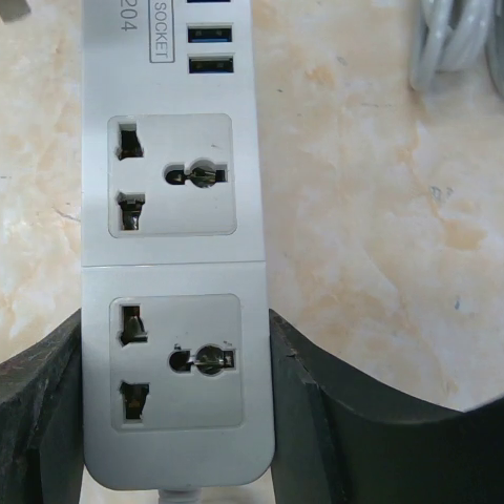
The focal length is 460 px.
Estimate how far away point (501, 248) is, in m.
0.233
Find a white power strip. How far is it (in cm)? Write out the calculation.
Position in the image: (176, 357)
Edge pixels: (82, 246), (262, 242)
Apparent size = √((262 - 82)² + (246 - 242)²) = 180 px
True size ≈ 4.7 cm
Depth = focal length × true size / apparent size = 460 × 4.7 / 180 = 12.0 cm
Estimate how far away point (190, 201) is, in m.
0.119
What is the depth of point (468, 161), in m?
0.236
